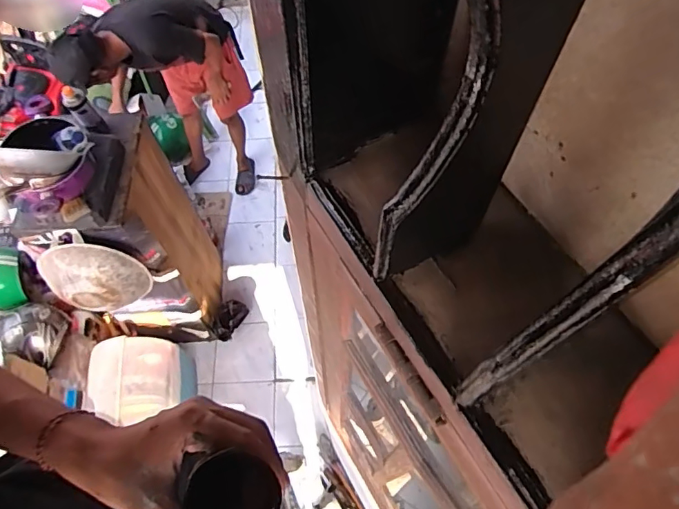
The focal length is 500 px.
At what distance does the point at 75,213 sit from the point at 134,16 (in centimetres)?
93.3

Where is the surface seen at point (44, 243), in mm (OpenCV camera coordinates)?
(-875, -34, 1472)

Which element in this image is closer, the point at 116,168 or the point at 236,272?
the point at 116,168

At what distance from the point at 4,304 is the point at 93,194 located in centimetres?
74.9

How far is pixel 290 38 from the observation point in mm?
298

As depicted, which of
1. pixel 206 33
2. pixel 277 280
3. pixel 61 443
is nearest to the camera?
pixel 61 443

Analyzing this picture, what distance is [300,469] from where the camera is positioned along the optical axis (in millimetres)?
1949

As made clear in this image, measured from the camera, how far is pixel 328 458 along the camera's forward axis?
2.229 meters

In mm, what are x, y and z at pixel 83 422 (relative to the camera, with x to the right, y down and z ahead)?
(-185, 122, 360)

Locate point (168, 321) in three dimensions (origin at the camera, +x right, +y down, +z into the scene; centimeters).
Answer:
(-73.3, 28.9, 213.1)

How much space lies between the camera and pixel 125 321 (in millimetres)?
2104

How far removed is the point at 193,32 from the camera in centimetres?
190.1

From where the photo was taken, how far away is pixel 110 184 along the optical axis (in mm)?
1478

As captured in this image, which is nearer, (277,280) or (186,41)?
(186,41)

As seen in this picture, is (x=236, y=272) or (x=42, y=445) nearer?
(x=42, y=445)

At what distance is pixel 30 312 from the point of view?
1825 mm

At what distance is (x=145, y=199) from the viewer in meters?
1.744

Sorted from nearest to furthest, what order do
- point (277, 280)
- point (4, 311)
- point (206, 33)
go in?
1. point (4, 311)
2. point (206, 33)
3. point (277, 280)

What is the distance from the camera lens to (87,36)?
1.770m

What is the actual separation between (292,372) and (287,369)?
37mm

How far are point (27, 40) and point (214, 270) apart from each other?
4.300 feet

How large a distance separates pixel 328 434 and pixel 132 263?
1270 millimetres

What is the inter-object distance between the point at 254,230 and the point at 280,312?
55.4 centimetres
